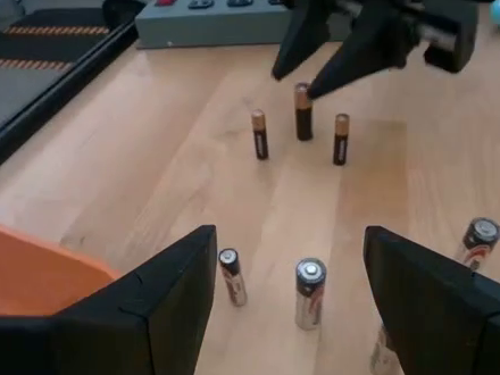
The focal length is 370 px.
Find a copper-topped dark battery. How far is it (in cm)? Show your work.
Position in the image: (302, 103)
Edges: (302, 83), (304, 140)
Size in the image = √((304 − 302)² + (140 − 83)²) = 57 px
Physical size ≈ 4.8 cm
Distance = focal length × physical size ÷ size in the image = 370 × 4.8 ÷ 57 = 31.2 cm
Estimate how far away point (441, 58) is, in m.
0.271
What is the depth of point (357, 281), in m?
0.215
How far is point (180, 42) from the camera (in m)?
0.461
